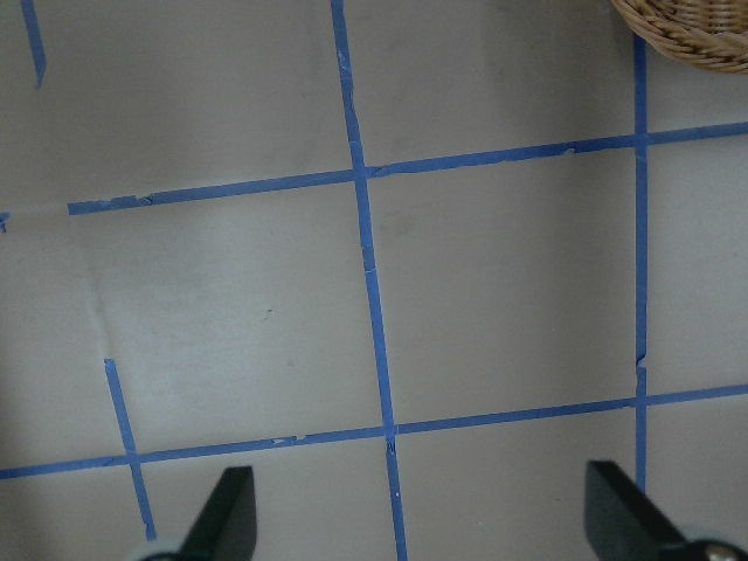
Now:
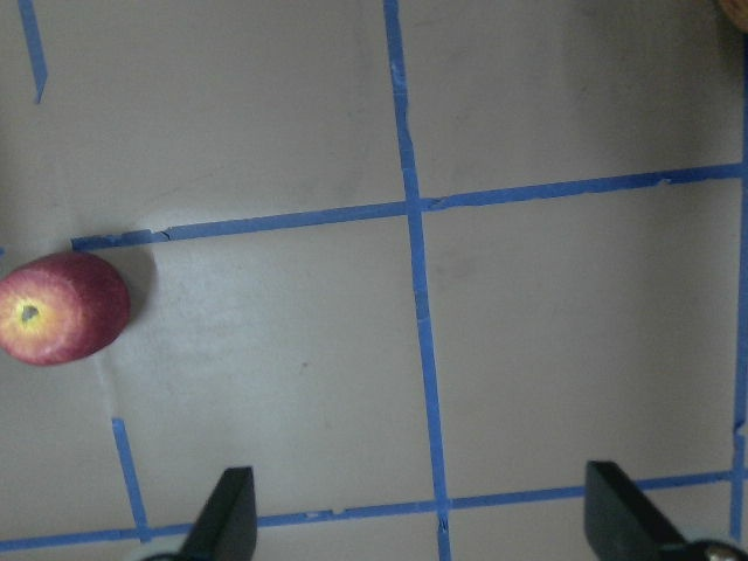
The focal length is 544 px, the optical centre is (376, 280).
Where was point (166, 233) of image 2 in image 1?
[149, 198]
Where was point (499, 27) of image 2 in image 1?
[427, 20]
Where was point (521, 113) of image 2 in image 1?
[448, 94]
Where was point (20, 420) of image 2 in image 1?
[25, 362]
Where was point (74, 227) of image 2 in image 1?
[70, 194]
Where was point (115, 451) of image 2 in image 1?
[108, 388]
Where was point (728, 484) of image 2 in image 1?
[633, 410]
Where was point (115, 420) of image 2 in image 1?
[106, 360]
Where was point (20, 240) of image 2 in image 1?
[23, 204]
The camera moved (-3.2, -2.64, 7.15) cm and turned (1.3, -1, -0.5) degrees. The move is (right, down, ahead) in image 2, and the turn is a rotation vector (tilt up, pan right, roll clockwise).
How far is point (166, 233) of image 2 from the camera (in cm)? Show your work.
Same point in image 1: (149, 198)
Lens distortion: small
Corrected for the turn = (149, 198) rotated by (-1.3, 1, 0.5) degrees = (161, 209)
Disparity in y = 209 - 233 = -24 px
Pixels from centre = 209 - 280 = -71 px
Depth = (focal length * move down - pixels from centre * move ahead) / disparity = (544 * (-2.64) - (-71) * 7.15) / (-24) = (-1436.16 - (-507.65)) / (-24) = -928.51 / (-24) = 38.7 cm
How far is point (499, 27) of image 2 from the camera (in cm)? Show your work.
Same point in image 1: (427, 20)
Lens distortion: small
Corrected for the turn = (427, 20) rotated by (-1.3, 1, 0.5) degrees = (438, 35)
Disparity in x = 438 - 499 = -61 px
Pixels from centre = 438 - 376 = 62 px
Depth = (focal length * move right - pixels from centre * move ahead) / disparity = (544 * (-3.2) - 62 * 7.15) / (-61) = (-1740.8 - 443.3) / (-61) = -2184.1 / (-61) = 35.8 cm
